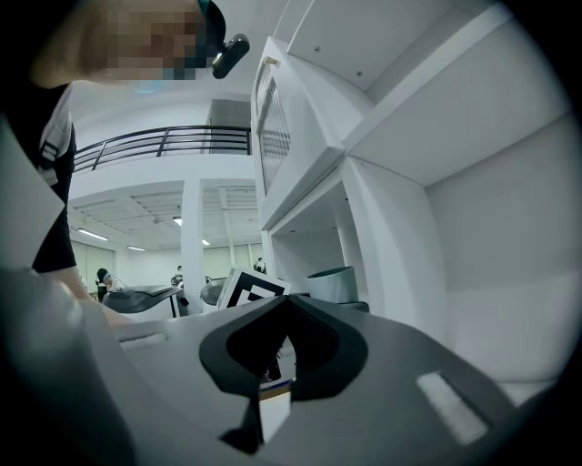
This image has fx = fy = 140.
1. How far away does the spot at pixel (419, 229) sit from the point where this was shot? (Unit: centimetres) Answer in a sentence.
The camera is separated from the spot at pixel (419, 229) by 12.4 cm.
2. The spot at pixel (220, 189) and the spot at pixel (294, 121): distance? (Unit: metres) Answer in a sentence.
The spot at pixel (220, 189) and the spot at pixel (294, 121) sit about 2.214 m from each other.
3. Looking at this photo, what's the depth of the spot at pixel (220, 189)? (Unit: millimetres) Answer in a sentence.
The estimated depth of the spot at pixel (220, 189) from the camera is 1985 mm.
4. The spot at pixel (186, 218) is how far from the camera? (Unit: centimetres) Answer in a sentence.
The camera is separated from the spot at pixel (186, 218) by 137.8 cm.
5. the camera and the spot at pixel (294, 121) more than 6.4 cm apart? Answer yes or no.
yes
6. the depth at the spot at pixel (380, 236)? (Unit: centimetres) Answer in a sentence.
From the lens, the spot at pixel (380, 236) is about 9.3 cm away.
